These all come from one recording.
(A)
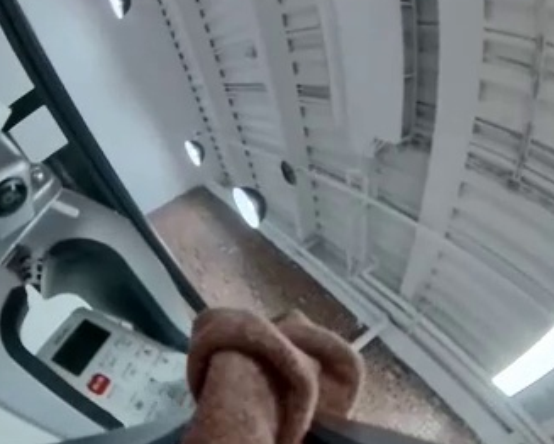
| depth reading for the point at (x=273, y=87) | 2.82 meters. |
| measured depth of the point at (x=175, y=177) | 6.17 meters. |
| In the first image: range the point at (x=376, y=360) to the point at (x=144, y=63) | 6.53 meters. |
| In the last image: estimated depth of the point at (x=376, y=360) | 2.49 meters. |
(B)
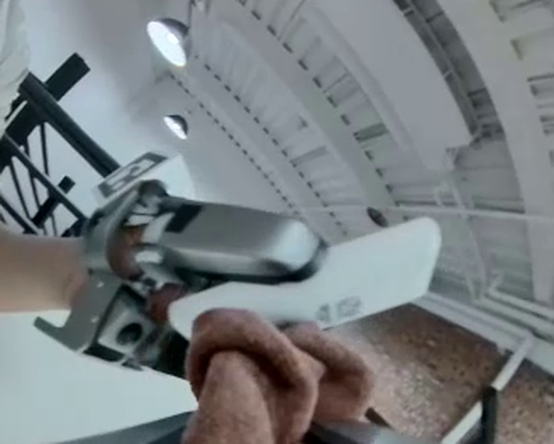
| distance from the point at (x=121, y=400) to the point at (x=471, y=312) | 3.90 meters. |
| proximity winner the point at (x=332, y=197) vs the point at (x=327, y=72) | The point at (x=327, y=72). |
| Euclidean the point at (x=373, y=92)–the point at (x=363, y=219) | 2.49 meters. |
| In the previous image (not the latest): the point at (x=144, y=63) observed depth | 4.74 meters. |
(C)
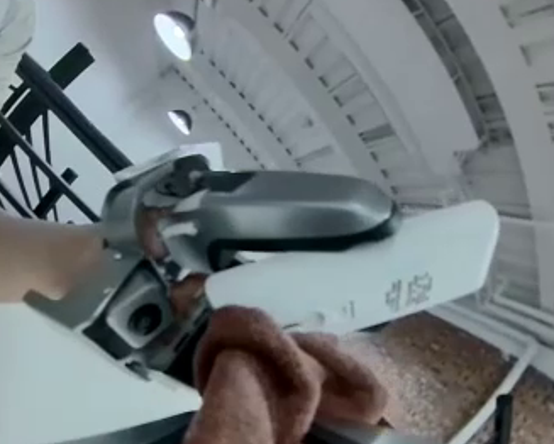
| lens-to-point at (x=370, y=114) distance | 2.65 meters. |
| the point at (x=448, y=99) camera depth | 1.57 meters. |
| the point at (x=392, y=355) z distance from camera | 2.89 meters. |
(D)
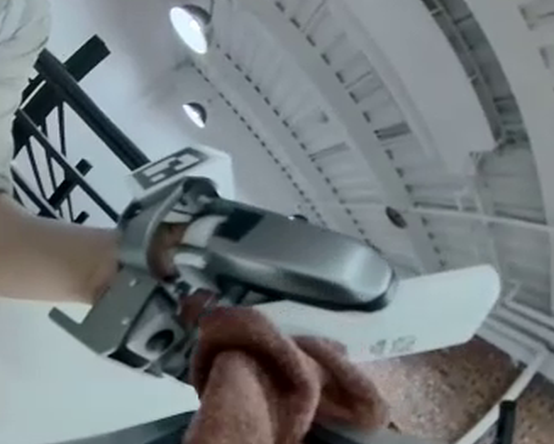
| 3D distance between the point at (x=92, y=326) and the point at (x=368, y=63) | 2.86 meters. |
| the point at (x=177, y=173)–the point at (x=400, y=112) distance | 2.81 meters. |
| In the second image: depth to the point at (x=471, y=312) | 2.50 meters. |
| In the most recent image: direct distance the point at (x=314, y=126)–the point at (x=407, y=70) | 2.28 meters. |
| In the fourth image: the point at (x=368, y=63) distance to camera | 2.31 meters. |
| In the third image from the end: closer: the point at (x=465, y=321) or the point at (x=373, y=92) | The point at (x=373, y=92). |
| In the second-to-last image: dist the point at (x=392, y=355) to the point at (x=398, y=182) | 2.16 meters. |
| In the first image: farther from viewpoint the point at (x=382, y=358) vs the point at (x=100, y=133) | The point at (x=100, y=133). |
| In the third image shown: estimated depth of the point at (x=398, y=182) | 3.02 meters. |
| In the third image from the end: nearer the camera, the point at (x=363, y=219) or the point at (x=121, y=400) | The point at (x=121, y=400). |
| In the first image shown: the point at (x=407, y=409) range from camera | 1.99 meters. |
